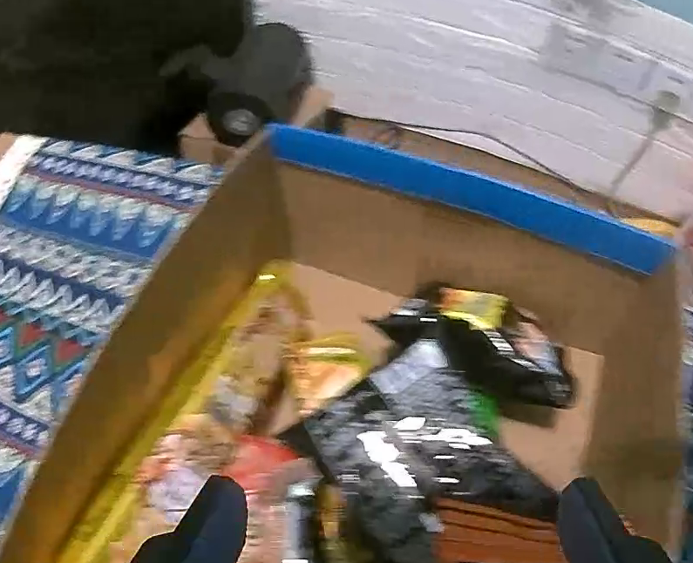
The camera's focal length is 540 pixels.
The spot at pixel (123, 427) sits 0.219 metres from the camera.
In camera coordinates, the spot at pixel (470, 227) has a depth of 0.278 metres.
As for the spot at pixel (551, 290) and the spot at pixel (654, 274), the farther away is the spot at pixel (551, 290).
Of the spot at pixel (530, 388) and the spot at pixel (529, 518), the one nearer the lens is the spot at pixel (529, 518).
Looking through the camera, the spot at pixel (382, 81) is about 0.916 metres away.
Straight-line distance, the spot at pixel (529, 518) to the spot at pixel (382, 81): 0.867 metres.
